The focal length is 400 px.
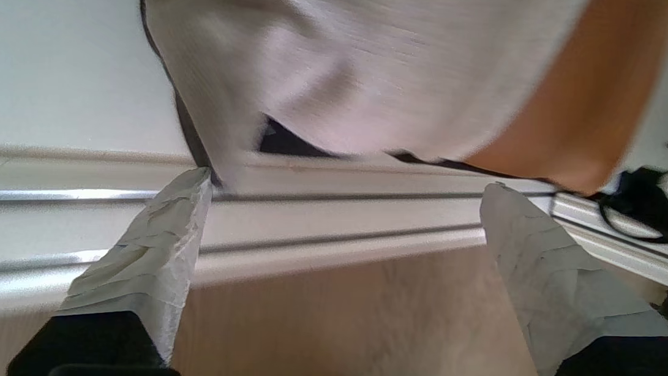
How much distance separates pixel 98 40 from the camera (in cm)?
21.4

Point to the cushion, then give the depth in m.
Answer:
[349, 70], 0.182 m

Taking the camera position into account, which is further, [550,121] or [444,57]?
[550,121]

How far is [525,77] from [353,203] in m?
0.19

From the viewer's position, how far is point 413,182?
43.8cm

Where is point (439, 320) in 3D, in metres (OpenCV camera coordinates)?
(0.179, 0.227, 0.685)

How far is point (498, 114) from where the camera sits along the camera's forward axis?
24.4 centimetres

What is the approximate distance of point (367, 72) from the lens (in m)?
0.19

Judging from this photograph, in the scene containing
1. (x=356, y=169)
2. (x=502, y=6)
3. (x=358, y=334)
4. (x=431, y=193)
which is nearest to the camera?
(x=502, y=6)

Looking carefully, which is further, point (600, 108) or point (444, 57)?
point (600, 108)

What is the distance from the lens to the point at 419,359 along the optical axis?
68.1cm

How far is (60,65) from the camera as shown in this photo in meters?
0.21

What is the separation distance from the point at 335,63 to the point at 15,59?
0.16 metres

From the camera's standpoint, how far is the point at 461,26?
19.7 cm

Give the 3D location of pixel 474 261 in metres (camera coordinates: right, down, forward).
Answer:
(0.243, 0.128, 0.704)

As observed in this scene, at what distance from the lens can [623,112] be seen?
0.29 meters

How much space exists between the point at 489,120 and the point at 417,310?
0.46 m

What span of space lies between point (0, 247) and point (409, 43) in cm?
24.8
